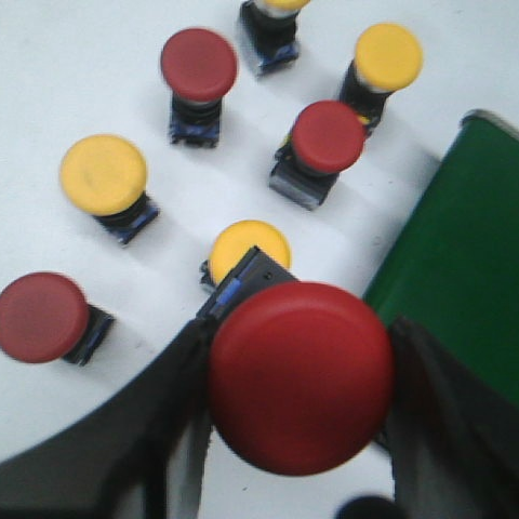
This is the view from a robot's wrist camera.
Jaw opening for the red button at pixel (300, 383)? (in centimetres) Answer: About 3.9 centimetres
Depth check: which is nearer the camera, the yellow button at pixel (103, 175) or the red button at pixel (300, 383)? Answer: The red button
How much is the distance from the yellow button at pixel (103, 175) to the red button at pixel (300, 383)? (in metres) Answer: About 0.172 metres
